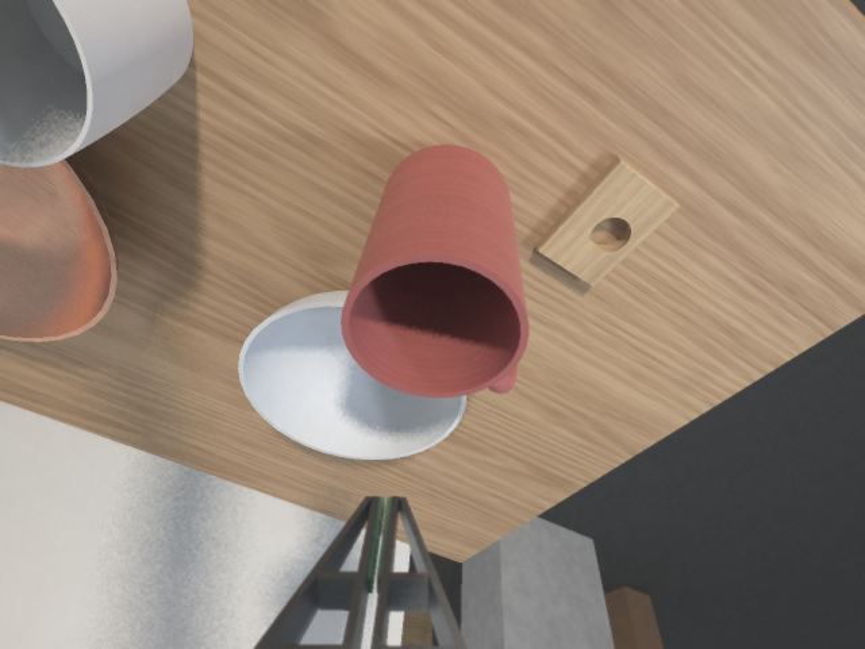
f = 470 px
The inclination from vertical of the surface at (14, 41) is 5°.
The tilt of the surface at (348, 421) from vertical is 32°.
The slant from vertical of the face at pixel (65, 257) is 63°.
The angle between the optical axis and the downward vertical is 40°.
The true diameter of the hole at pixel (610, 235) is 2.1 centimetres.
